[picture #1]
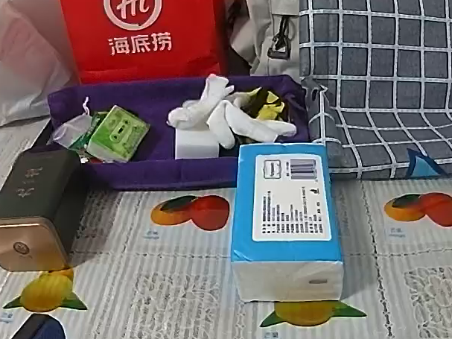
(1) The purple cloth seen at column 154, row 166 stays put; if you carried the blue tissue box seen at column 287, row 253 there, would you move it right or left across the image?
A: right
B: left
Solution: B: left
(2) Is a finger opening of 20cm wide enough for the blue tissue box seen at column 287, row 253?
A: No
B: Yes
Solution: B: Yes
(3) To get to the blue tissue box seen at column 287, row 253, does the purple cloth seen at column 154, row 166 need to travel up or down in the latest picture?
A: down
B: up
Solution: A: down
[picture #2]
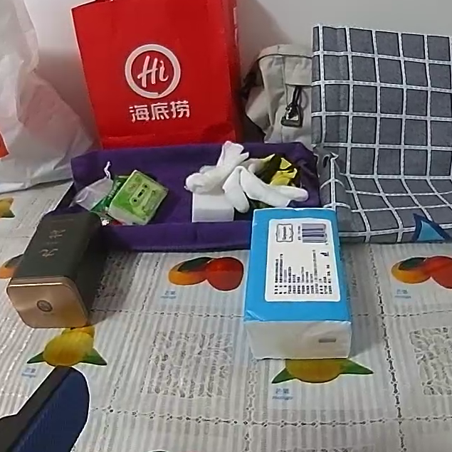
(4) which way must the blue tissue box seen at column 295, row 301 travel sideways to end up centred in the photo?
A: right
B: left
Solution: B: left
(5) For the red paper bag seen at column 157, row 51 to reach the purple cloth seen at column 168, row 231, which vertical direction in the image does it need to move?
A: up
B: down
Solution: B: down
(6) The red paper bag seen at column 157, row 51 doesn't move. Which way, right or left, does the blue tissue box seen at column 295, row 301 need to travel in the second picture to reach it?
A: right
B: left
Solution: B: left
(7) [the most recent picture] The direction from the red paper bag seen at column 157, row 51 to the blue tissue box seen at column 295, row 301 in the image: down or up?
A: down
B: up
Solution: A: down
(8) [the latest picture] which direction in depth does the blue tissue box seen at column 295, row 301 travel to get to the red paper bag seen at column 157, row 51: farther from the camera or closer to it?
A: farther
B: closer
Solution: A: farther
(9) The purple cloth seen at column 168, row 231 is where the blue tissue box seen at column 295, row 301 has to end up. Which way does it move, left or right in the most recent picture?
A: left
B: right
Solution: A: left
